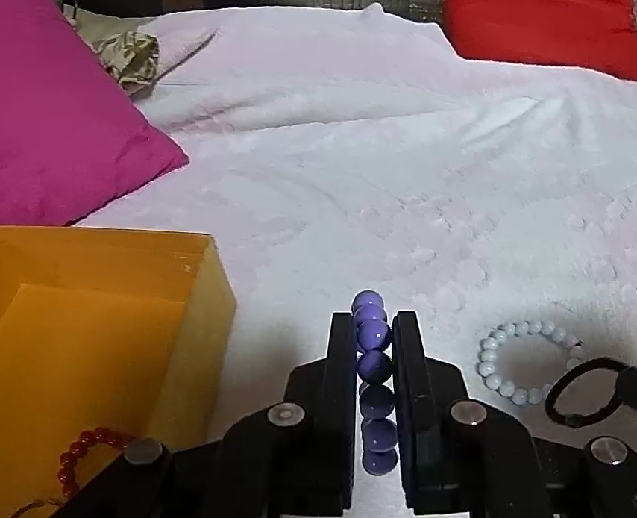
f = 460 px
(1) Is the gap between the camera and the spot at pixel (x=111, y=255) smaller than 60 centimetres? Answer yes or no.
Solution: Yes.
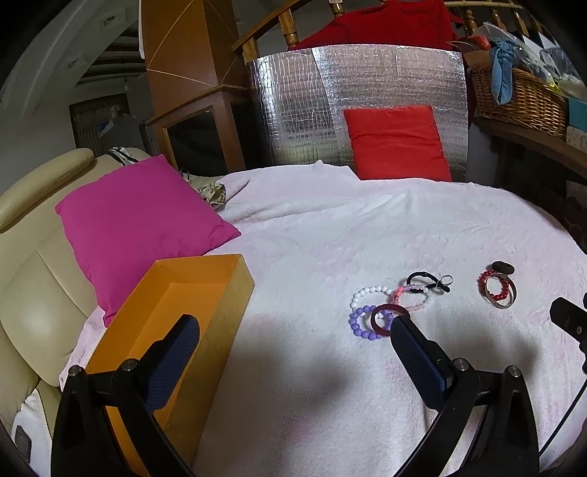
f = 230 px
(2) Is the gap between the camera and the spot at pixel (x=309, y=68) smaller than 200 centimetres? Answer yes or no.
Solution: Yes.
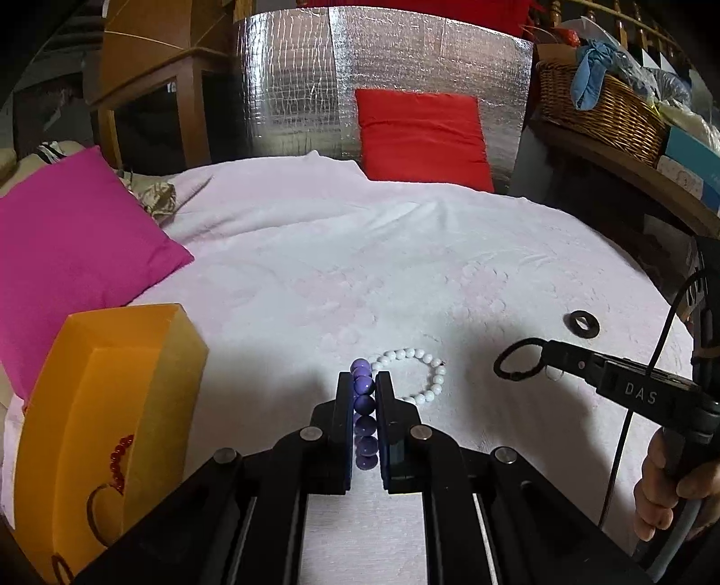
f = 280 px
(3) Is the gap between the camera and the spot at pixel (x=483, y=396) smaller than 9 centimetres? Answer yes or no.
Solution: No.
